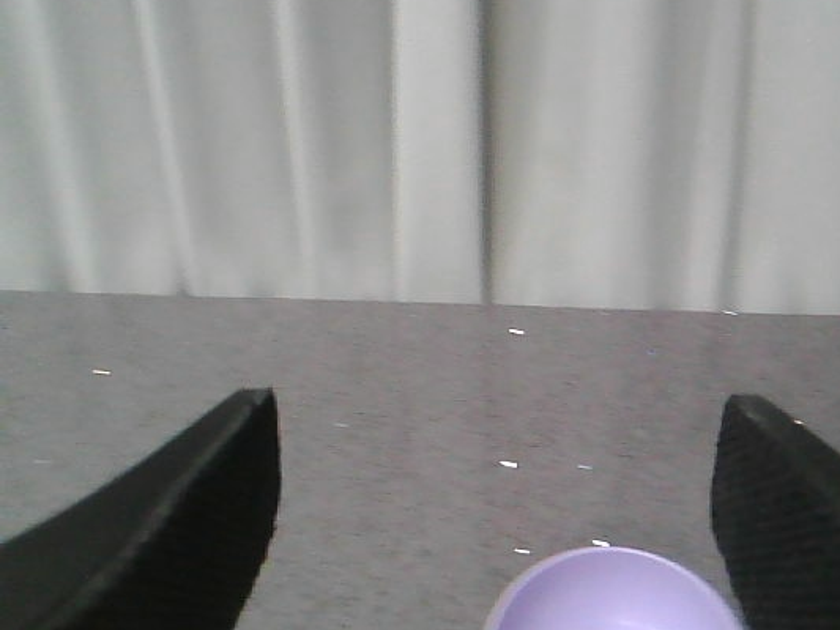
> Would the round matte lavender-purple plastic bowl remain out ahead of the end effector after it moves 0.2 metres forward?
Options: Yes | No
Yes
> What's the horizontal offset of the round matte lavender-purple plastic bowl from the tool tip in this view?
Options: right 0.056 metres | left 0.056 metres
right 0.056 metres
